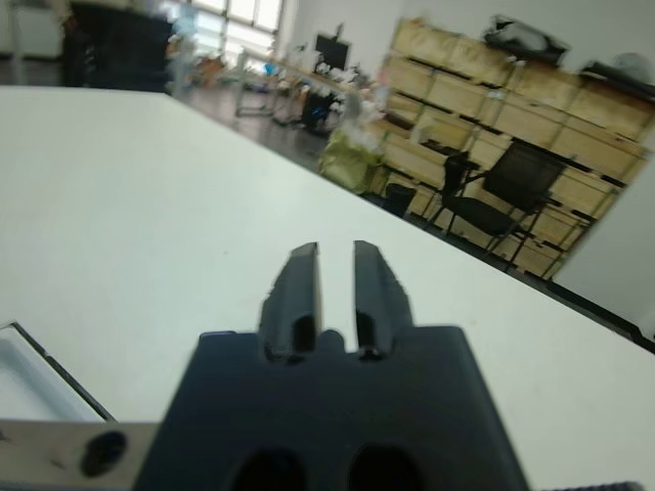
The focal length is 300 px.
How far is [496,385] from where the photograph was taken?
31.5cm

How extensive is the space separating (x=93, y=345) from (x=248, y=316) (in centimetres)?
11.3

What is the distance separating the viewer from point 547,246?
7.751 feet

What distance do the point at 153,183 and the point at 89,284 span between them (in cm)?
22.3

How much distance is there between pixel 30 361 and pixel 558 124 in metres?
2.863

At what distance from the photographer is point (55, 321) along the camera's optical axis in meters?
0.218

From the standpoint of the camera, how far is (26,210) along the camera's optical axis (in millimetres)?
300

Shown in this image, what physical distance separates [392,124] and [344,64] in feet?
3.830

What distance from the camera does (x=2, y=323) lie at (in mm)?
204

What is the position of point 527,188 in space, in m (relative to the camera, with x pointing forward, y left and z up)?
(2.085, -1.303, 0.508)

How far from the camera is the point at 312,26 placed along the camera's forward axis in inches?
148.15

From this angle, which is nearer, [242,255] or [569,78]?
[242,255]

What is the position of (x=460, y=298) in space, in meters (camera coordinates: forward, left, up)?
(0.440, -0.177, -0.052)

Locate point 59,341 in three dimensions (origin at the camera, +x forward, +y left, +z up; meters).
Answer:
(0.208, 0.194, -0.055)

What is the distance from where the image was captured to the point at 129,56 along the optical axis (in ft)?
5.338

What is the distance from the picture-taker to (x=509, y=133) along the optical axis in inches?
92.39

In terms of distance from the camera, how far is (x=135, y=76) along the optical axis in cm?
170.4

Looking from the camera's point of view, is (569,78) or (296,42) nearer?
(569,78)

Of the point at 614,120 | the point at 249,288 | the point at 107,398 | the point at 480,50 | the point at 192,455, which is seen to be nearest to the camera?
the point at 192,455

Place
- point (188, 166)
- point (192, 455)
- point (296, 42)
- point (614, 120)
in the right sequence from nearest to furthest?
point (192, 455)
point (188, 166)
point (614, 120)
point (296, 42)

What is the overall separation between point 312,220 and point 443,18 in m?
3.019

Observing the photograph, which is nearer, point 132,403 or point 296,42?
point 132,403

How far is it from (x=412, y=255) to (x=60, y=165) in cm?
51.4
